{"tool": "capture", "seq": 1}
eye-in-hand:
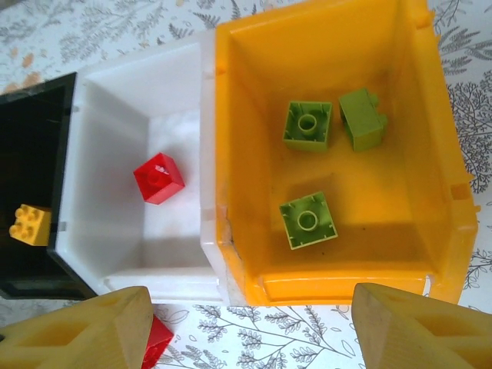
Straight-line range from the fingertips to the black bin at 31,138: 318 millimetres.
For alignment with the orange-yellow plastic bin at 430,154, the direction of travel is right.
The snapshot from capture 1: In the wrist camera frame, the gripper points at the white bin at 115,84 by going up.
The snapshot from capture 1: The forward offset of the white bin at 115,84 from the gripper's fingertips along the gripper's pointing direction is 179 millimetres.
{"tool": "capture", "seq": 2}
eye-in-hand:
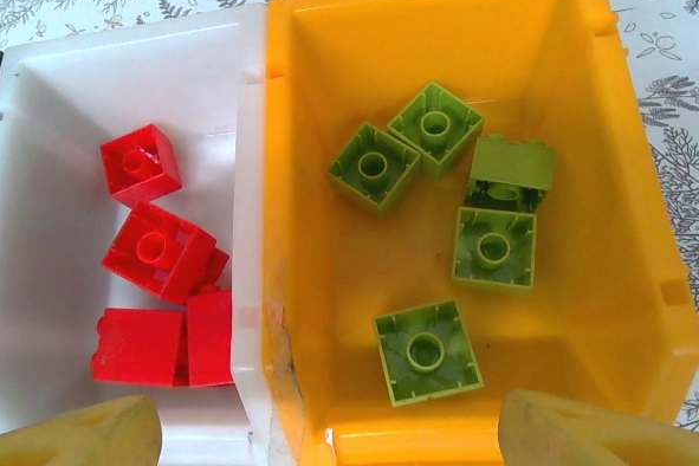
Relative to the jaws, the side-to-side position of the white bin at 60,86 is 121 millimetres left.
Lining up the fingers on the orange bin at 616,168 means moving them 88 millimetres right and 32 millimetres up.
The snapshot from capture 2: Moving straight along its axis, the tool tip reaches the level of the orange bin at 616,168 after 65 millimetres.
